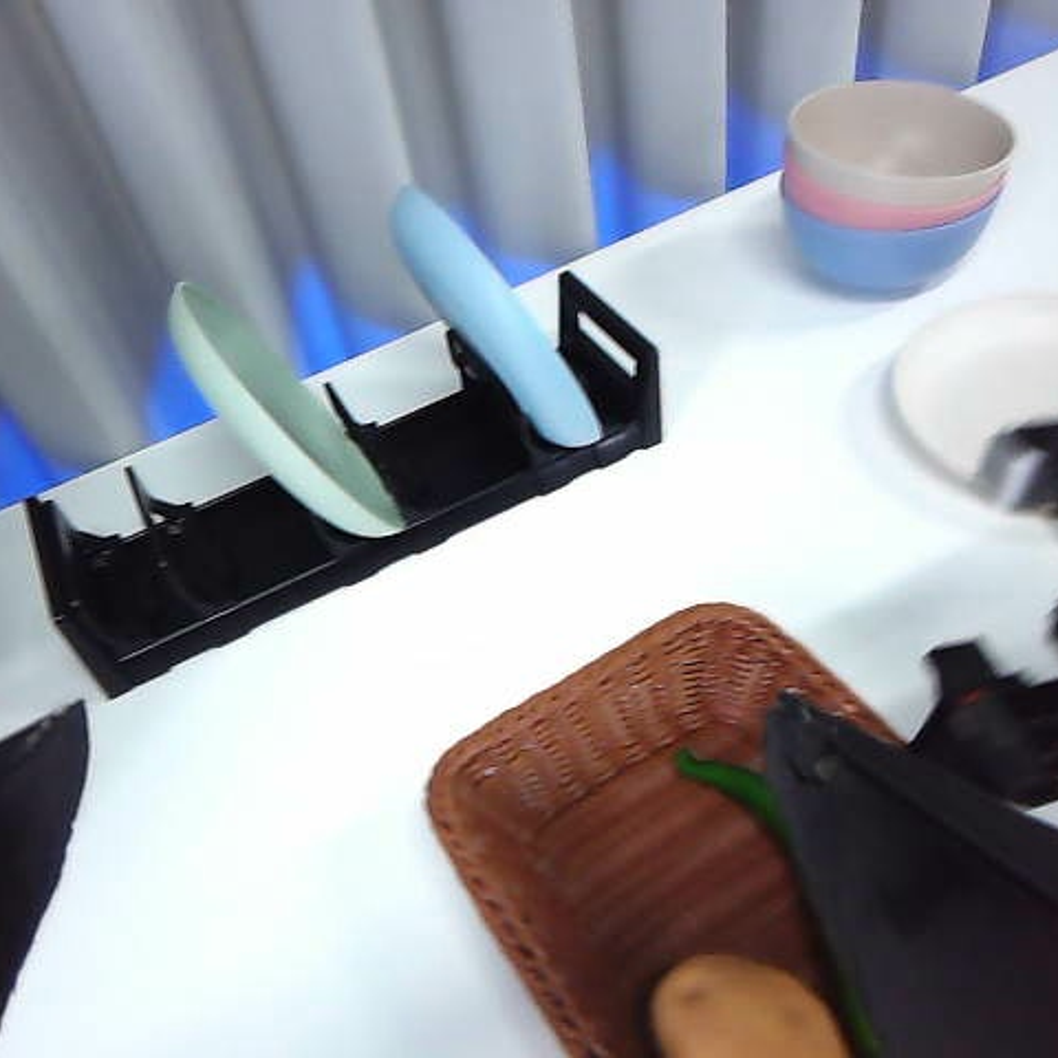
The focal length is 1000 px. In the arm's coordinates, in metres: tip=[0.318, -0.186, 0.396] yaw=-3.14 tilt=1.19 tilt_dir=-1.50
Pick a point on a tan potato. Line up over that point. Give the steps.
Tan potato: at (719, 1003)
Where the gripper would land: below the image
Error right in the image ≈ 0.059 m
Error up in the image ≈ 0.080 m
Image right, in the arm's axes = (cos(yaw), sin(yaw)) = (cos(-3.14), sin(-3.14)) = (-1.000, -0.002)
Image up, in the arm's axes = (-sin(yaw), cos(yaw)) = (0.002, -1.000)
Move = error right * image right + error up * image up = 0.059 * (-1.000, -0.002) + 0.080 * (0.002, -1.000) = (-0.059, -0.080) m
Target = tip + move = (0.318, -0.186) + (-0.059, -0.080) = (0.259, -0.266) m
Length of the move = sqrt((-0.059)^2 + (-0.080)^2) = 0.099 m
Lined up before the move (within 0.02 m)? 0.099 >= 0.02, so no
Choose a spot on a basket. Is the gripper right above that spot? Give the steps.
Basket: at (607, 869)
Where the gripper would land: below the image
Error right in the image ≈ 0.024 m
Error up in the image ≈ 0.171 m
Image right, in the arm's axes = (cos(yaw), sin(yaw)) = (cos(-3.14), sin(-3.14)) = (-1.000, -0.002)
Image up, in the arm's axes = (-sin(yaw), cos(yaw)) = (0.002, -1.000)
Move = error right * image right + error up * image up = 0.024 * (-1.000, -0.002) + 0.171 * (0.002, -1.000) = (-0.024, -0.171) m
Target = tip + move = (0.318, -0.186) + (-0.024, -0.171) = (0.294, -0.357) m
Length of the move = sqrt((-0.024)^2 + (-0.171)^2) = 0.173 m
Lined up (within 0.02 m)? 0.173 >= 0.02, so no
